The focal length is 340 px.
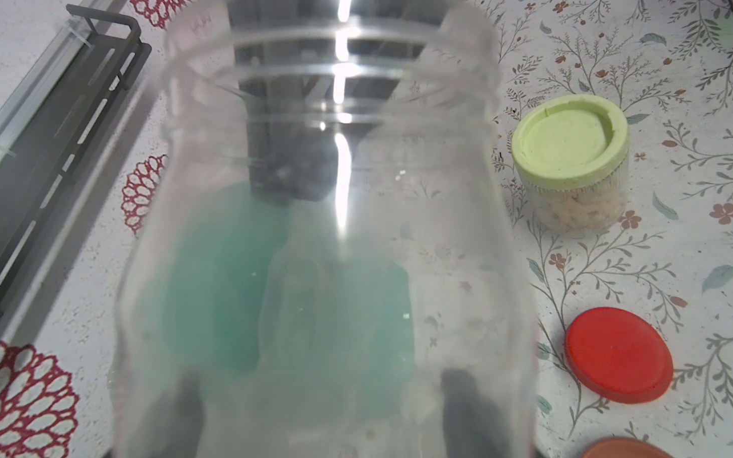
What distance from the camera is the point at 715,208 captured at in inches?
13.70

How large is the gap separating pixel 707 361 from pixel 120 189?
2.352 feet

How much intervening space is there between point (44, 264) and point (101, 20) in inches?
14.15

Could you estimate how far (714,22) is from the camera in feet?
1.339

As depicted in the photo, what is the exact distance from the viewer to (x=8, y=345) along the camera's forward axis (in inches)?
15.06

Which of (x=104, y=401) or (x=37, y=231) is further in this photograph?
(x=104, y=401)

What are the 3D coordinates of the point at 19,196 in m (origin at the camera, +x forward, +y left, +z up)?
(0.363, 0.421, 0.036)

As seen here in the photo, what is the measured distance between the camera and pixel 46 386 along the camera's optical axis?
0.411 meters

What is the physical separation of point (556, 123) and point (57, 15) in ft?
2.266

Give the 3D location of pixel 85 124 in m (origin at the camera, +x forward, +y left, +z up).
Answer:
(0.416, 0.386, 0.135)

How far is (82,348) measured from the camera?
447mm

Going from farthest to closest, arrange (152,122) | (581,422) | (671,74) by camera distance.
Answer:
1. (152,122)
2. (671,74)
3. (581,422)

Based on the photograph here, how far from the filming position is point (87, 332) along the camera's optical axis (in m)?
0.454

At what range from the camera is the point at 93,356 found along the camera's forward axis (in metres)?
0.456

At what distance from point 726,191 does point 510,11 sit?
383 mm

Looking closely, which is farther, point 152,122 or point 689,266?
point 152,122

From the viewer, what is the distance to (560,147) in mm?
308
